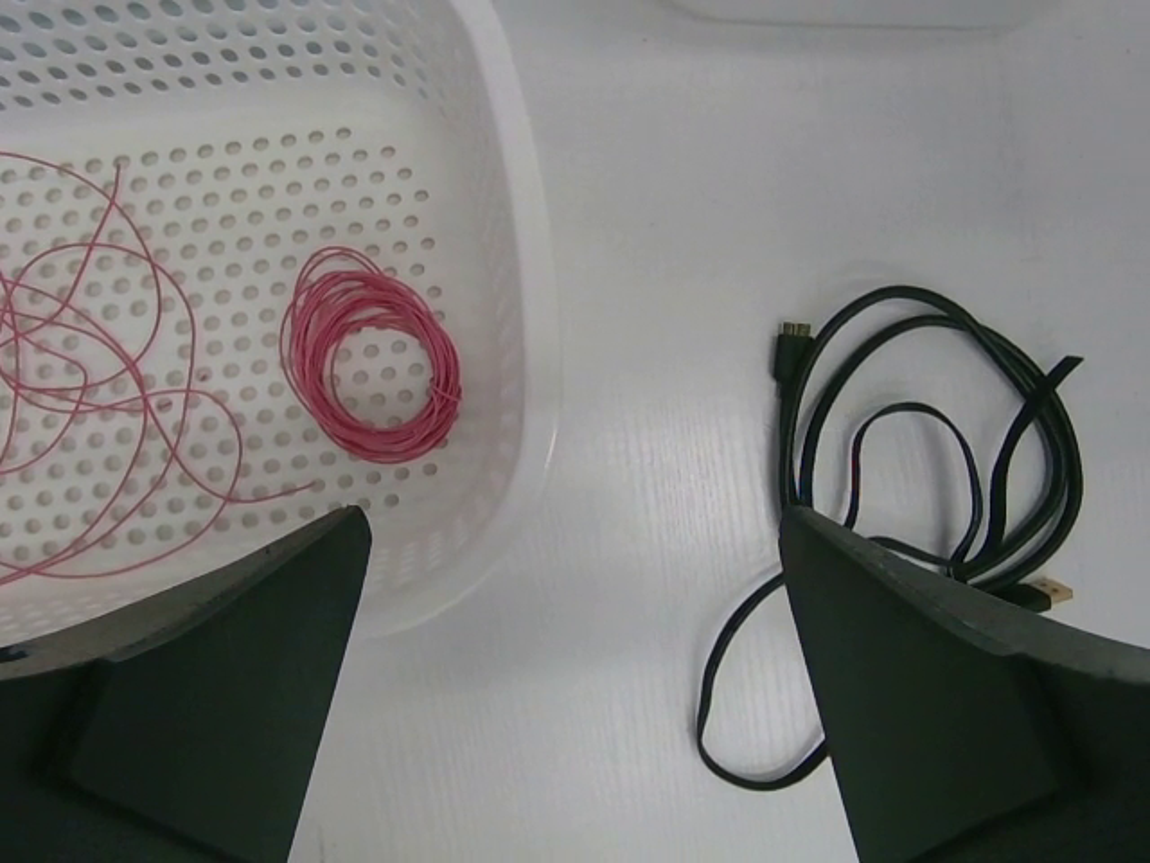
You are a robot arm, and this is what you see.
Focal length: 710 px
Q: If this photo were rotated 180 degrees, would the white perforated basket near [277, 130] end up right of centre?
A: Yes.
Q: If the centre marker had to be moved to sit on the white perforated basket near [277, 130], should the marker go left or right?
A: Left.
